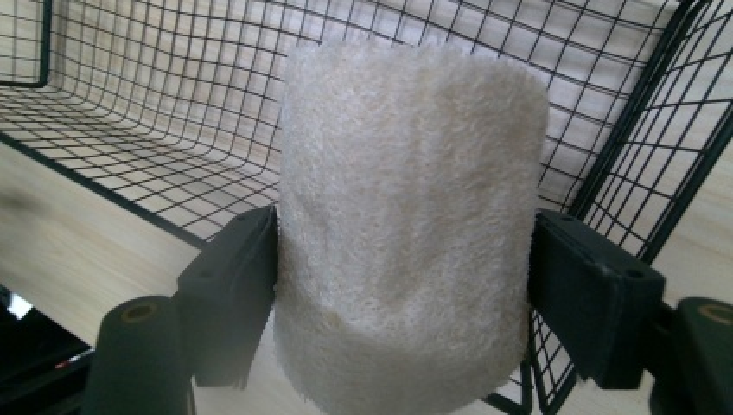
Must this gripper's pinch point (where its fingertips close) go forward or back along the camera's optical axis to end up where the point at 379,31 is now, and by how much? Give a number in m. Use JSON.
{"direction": "forward", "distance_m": 0.074}

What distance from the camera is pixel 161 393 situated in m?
0.05

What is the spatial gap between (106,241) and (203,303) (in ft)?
0.94

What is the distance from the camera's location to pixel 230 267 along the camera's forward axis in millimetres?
72

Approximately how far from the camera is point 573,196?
0.554 feet

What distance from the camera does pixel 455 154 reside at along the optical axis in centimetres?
6.7

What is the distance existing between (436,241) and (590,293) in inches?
1.24

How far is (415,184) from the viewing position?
6.8 centimetres

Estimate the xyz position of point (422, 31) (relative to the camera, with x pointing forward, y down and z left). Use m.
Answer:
(0.179, -0.084, -0.027)

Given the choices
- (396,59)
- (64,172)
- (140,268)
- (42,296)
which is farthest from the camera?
(42,296)

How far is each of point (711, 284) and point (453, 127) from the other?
0.17 m

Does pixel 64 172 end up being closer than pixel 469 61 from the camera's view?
No

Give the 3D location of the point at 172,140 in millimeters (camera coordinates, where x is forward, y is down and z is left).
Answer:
(250, -44, 129)

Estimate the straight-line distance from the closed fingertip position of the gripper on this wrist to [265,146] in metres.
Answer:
0.14

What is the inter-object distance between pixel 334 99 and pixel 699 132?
16.3 centimetres

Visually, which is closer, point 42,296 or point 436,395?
point 436,395

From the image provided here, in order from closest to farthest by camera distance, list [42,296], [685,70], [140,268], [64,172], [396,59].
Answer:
[396,59] < [685,70] < [64,172] < [140,268] < [42,296]

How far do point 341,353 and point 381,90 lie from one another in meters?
0.05

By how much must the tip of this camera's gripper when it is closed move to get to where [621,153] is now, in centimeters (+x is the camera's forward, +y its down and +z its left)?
(4.8, -3.0, -10.1)

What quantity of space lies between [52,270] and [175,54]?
0.23m

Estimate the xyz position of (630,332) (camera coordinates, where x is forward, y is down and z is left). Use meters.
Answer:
(0.066, 0.022, -0.047)

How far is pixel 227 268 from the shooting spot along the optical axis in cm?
7.1

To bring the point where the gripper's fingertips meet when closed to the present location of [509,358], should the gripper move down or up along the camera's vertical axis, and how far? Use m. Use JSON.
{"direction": "down", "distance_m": 0.027}

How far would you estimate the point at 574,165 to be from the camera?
0.17 metres

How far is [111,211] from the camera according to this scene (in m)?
0.28

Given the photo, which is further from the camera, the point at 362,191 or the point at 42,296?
the point at 42,296

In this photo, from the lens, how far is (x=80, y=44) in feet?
0.87
